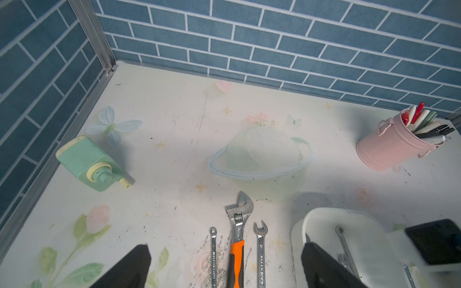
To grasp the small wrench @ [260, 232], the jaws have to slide right.
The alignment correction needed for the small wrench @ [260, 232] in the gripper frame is 6.6 centimetres to the right and 17.9 centimetres down.
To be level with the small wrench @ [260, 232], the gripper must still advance 15.1 centimetres.
